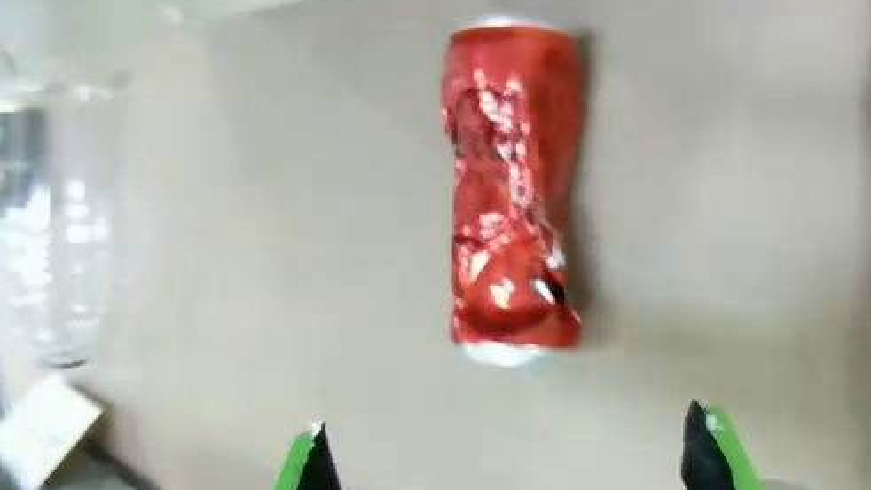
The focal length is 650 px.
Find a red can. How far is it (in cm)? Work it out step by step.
Pixel: (511, 75)
Edge pixels: (511, 20), (511, 364)
Apparent size = 364 - 20 = 344 px
Actual size ≈ 12.7 cm
Depth = focal length × actual size / apparent size = 650 × 12.7 / 344 = 24.0 cm
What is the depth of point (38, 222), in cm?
53.5
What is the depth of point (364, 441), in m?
0.338
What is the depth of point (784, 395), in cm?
22.9
